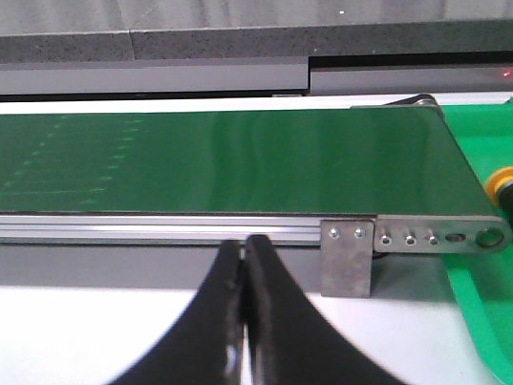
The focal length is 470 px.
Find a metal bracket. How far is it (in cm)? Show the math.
Position in the image: (346, 241)
Opposite edges: (321, 257), (372, 257)
Apparent size = 372 - 321 = 51 px
Actual size ≈ 3.3 cm
Distance = focal length * actual size / apparent size = 470 * 3.3 / 51 = 30.4 cm
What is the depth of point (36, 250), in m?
0.39
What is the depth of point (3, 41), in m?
0.59
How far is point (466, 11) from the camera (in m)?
0.55
